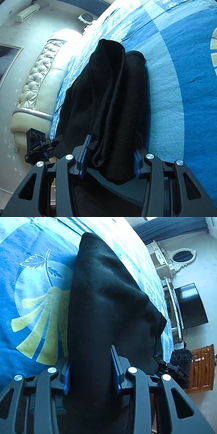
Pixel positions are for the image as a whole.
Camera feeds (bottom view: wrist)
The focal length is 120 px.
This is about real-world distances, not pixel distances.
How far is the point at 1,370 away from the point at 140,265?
0.691 meters

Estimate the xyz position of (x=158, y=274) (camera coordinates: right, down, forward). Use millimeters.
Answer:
(1193, -1140, 2287)

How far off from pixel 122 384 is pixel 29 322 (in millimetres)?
104

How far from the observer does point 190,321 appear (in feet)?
5.408

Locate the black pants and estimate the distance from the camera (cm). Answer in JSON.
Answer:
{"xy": [104, 304], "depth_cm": 11.5}

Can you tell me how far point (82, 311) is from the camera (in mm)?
96

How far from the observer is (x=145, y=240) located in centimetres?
251.0

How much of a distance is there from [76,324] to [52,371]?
0.141 ft

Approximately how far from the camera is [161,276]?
7.540ft

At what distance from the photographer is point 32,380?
59 mm

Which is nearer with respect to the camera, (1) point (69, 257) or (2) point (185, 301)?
(1) point (69, 257)

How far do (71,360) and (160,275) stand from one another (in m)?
2.788

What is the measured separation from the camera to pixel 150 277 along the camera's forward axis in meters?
0.722

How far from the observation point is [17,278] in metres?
0.089

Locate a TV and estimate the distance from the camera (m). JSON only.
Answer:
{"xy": [190, 305], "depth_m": 1.735}

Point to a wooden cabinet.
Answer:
[203,367]

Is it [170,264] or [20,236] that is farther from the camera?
[170,264]

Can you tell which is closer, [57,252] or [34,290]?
[34,290]

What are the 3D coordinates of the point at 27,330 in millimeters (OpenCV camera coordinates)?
(-81, 6, 95)

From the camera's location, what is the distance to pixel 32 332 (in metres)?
0.099
